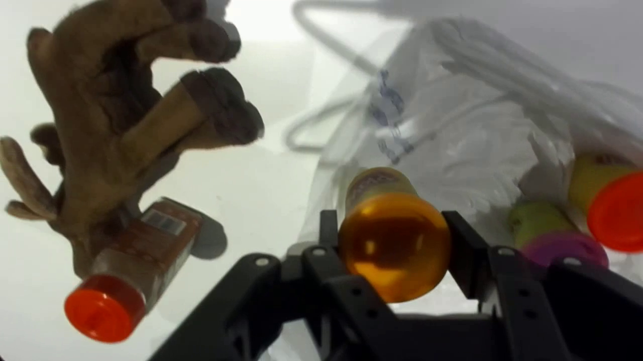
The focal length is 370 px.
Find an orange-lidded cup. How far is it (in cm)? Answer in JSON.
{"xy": [606, 187], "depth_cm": 21.1}
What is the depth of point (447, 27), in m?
0.228
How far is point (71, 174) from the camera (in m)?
0.246
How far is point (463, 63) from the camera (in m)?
0.235
